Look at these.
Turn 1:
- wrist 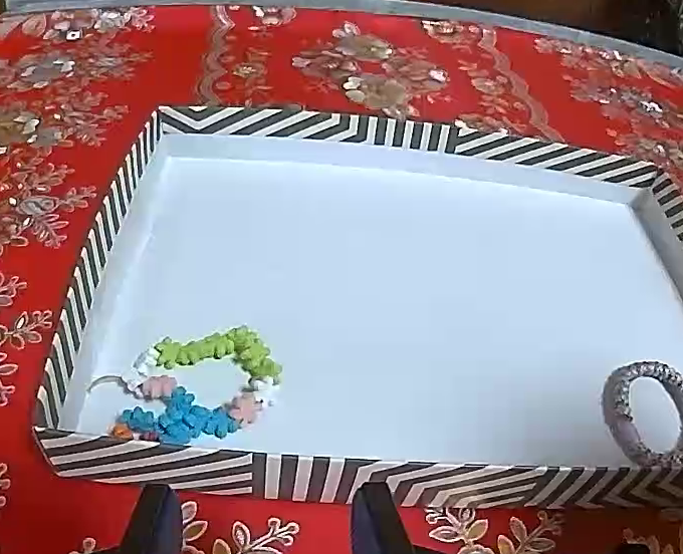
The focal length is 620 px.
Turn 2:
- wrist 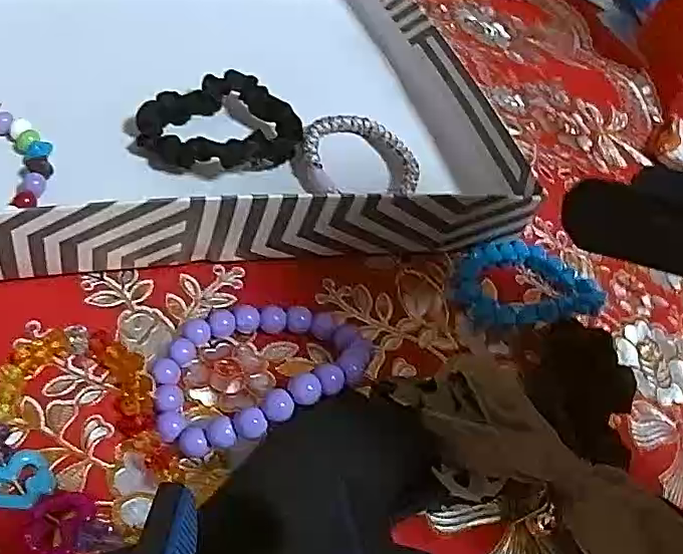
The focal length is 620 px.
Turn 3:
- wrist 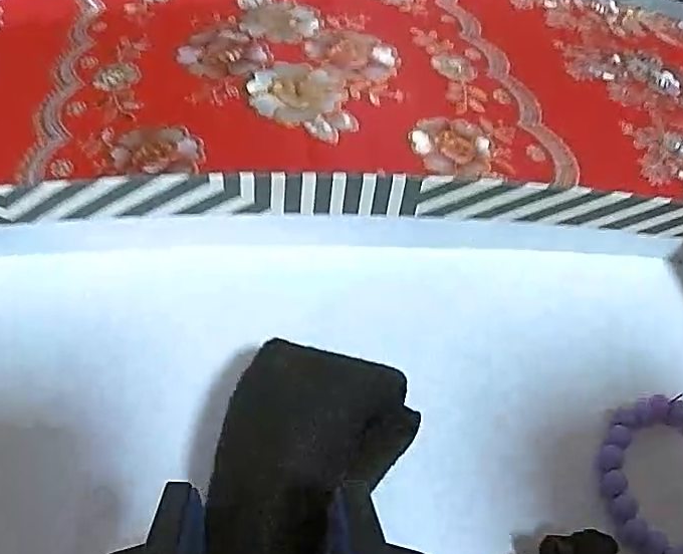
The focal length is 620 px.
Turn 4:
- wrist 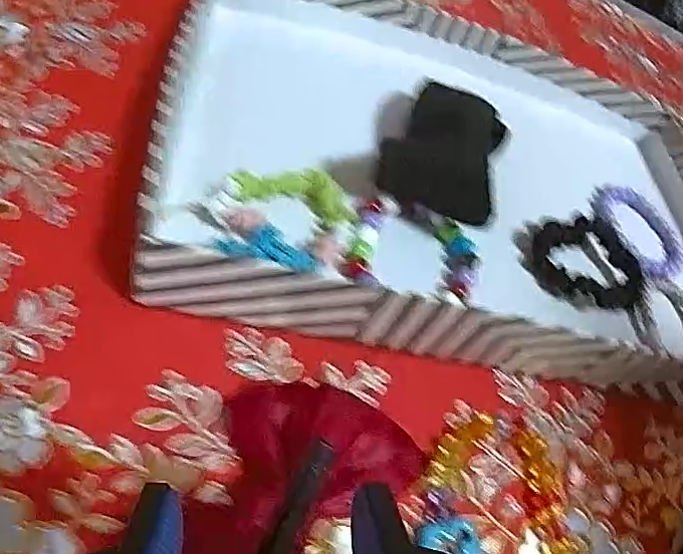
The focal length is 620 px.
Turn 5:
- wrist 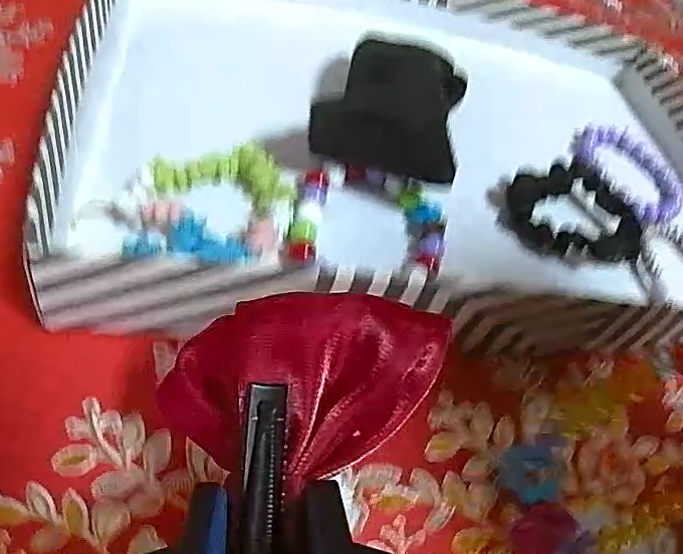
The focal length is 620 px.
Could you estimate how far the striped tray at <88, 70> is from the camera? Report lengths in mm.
around 225mm
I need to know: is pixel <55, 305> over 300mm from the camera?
no
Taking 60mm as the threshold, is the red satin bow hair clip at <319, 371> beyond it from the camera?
yes
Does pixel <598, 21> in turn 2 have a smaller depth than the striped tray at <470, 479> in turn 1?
no
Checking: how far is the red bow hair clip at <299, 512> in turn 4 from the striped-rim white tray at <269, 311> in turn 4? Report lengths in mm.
around 74mm
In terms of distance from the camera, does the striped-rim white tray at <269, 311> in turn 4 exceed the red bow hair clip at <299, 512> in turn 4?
yes
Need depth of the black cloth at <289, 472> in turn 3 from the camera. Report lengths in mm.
around 152mm
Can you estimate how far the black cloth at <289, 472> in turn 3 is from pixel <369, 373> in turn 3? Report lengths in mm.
around 42mm
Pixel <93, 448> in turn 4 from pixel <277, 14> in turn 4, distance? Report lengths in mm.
around 279mm
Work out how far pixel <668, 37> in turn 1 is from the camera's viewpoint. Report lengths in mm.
around 824mm
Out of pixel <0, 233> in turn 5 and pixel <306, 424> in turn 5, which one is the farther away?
pixel <0, 233> in turn 5
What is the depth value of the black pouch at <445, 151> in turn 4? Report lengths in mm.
around 261mm
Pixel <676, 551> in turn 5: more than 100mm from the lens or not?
yes
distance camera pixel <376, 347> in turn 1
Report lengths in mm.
around 280mm
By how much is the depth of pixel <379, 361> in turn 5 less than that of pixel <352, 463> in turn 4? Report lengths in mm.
58mm
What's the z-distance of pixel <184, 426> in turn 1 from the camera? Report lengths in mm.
around 233mm
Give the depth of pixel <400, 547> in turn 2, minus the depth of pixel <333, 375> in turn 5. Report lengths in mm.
-35mm
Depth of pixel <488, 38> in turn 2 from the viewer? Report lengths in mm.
around 416mm
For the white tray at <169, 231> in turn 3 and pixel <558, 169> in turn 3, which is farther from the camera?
pixel <558, 169> in turn 3
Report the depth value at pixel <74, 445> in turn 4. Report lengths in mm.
around 174mm
